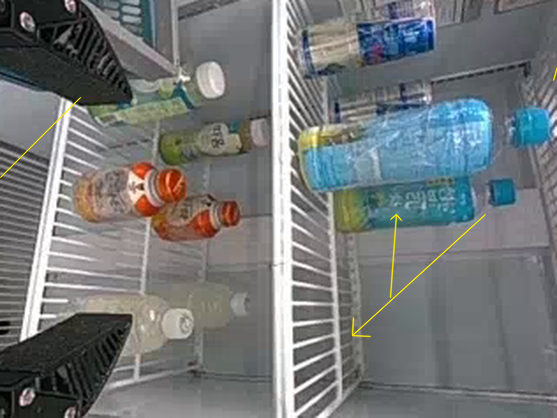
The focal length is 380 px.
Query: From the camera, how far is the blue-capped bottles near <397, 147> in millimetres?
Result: 328mm
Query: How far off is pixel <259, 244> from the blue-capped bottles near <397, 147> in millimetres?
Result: 402mm
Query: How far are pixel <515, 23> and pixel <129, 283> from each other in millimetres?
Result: 646mm
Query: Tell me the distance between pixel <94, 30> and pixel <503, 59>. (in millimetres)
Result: 612mm
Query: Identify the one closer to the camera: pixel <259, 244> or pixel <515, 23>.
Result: pixel <515, 23>
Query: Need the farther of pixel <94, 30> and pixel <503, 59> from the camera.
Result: pixel <503, 59>
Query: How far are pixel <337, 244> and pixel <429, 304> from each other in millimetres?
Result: 165mm
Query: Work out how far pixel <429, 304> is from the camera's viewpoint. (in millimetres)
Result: 588mm
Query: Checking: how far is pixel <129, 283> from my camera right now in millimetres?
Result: 576mm
